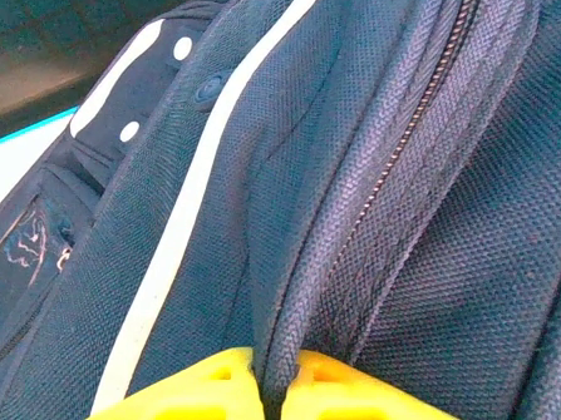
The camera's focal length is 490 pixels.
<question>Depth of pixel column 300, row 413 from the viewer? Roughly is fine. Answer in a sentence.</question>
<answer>I'd estimate 7 centimetres.</answer>
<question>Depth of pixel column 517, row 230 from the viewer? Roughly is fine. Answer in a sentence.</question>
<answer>I'd estimate 8 centimetres.</answer>
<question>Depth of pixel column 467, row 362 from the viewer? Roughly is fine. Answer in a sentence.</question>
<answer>I'd estimate 8 centimetres.</answer>
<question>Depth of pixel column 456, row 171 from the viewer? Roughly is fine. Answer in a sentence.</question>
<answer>I'd estimate 9 centimetres.</answer>
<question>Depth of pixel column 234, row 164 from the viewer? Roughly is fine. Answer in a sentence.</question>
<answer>I'd estimate 11 centimetres.</answer>
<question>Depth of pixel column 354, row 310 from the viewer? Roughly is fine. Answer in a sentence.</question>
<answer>I'd estimate 9 centimetres.</answer>
